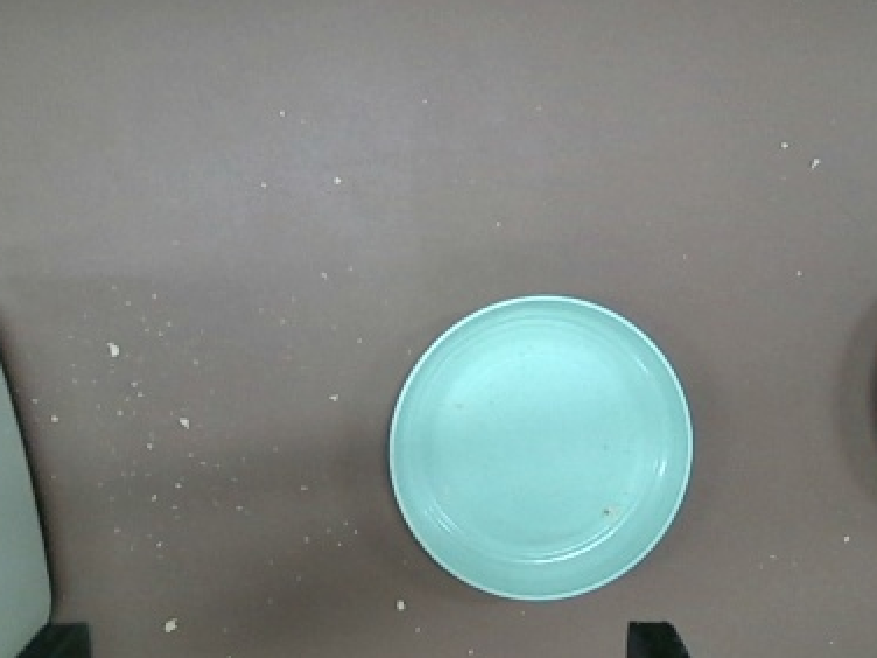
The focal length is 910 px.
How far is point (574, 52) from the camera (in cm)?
60.1
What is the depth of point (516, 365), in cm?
59.8
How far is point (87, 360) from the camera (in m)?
0.584
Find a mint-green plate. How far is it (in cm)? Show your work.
Pixel: (539, 458)
Endpoints: (390, 448), (691, 448)
Apparent size = 691 - 390 = 301 px
Real size ~ 19.8 cm
Distance from the camera = focal length * real size / apparent size = 910 * 19.8 / 301 = 59.9 cm
